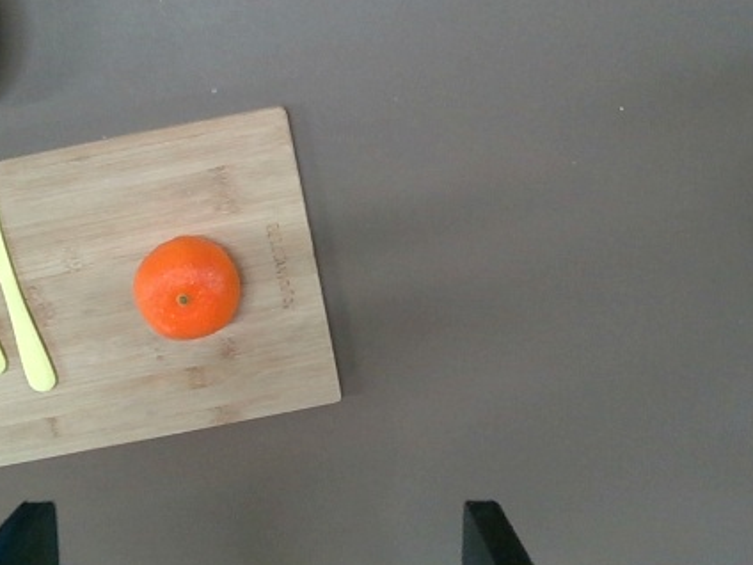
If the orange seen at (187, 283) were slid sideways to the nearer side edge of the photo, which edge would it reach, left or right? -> left
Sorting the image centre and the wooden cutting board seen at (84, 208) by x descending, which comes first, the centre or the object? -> the centre
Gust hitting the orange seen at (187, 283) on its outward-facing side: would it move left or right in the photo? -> right
